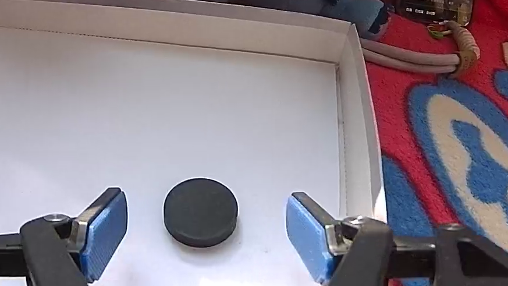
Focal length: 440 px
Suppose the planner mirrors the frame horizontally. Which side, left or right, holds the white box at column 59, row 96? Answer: right
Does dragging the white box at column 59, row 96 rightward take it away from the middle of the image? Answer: no
